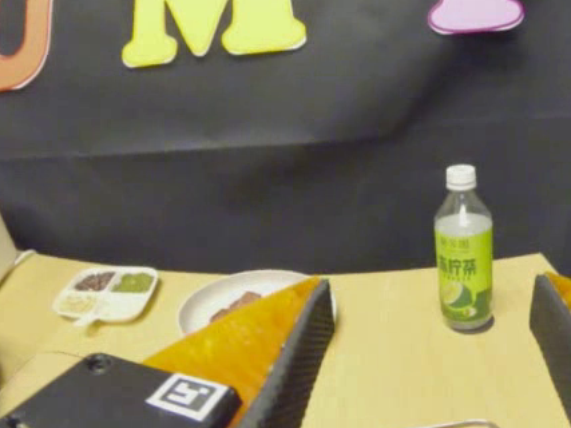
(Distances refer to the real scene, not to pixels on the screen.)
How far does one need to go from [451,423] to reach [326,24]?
2.126ft

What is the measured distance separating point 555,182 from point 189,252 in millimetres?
692

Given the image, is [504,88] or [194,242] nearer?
[504,88]

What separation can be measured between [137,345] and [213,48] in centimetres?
53.6

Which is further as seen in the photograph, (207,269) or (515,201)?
(207,269)

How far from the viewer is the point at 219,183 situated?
76.3 centimetres

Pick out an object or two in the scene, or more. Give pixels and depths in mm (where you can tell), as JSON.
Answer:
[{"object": "clear rice container", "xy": [27, 383]}, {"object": "green bottle", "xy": [466, 269], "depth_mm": 401}, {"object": "small compartment tray", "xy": [104, 281], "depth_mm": 639}]

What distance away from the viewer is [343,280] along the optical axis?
23.97 inches

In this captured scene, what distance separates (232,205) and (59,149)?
1.231 ft

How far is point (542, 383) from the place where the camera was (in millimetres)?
331

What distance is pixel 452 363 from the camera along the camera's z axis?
400mm

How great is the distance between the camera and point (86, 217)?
80.8cm

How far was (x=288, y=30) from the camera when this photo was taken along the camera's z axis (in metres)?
0.65

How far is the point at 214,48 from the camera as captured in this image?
680mm

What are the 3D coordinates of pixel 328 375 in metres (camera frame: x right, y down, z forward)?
(0.031, 0.194, 0.424)

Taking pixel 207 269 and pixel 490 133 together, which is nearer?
pixel 490 133

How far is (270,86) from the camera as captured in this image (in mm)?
688

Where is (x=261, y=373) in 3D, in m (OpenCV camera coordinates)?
(-0.009, 0.045, 0.101)
